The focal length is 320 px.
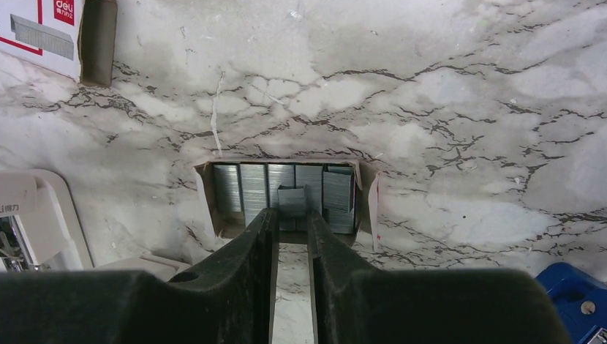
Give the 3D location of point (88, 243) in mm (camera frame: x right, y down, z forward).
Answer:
(-129, 43, 188)

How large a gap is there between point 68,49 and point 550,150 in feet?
0.672

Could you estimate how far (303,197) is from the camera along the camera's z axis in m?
0.151

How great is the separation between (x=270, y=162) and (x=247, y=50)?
0.166ft

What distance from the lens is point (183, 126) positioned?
0.152m

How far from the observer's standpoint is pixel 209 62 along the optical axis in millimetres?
139

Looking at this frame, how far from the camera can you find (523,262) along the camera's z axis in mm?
152

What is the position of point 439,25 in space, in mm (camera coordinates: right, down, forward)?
(53, -56, 122)

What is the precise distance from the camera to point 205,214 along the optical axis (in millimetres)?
158

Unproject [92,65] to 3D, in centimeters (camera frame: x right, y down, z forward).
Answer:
(-9.2, -4.6, 13.7)

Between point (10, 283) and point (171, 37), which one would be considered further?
point (171, 37)

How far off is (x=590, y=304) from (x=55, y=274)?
0.595 feet

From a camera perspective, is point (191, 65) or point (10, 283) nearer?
point (10, 283)

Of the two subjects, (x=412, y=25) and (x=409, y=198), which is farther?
(x=409, y=198)

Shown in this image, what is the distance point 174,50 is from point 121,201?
0.089m

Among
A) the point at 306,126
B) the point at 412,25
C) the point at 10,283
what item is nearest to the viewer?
the point at 10,283

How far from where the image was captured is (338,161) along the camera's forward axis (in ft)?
0.475

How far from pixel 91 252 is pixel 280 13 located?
17.6 centimetres

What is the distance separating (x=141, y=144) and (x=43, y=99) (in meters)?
0.054

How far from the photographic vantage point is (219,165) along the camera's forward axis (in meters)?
0.154

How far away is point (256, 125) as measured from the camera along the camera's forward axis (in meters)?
0.147

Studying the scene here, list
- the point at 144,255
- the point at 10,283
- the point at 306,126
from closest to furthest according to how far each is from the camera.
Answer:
the point at 10,283, the point at 306,126, the point at 144,255

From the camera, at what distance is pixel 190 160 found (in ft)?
0.519
